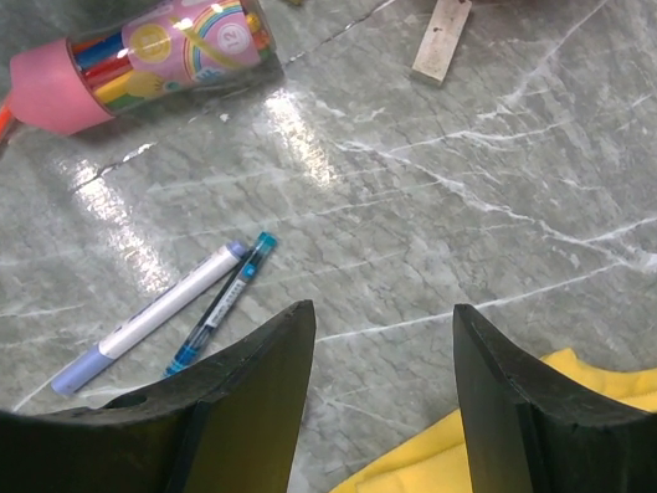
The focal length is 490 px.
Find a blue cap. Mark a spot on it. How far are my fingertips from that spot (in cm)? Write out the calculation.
Where the fingertips would meet: pixel (380, 313), depth ≈ 14.9 cm
Blue cap: pixel (86, 368), depth ≈ 26.1 cm
Ahead = object depth - fingertip depth = 26.1 - 14.9 = 11.2 cm
Right of the fingertips ≈ -16.3 cm
Down from the fingertips ≈ 4.4 cm
Total distance = √(ahead² + right² + down²) = √(11.2² + (-16.3)² + 4.4²) = 20.3 cm
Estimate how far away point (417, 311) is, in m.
0.295
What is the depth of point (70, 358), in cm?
26.7
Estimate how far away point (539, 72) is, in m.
0.312
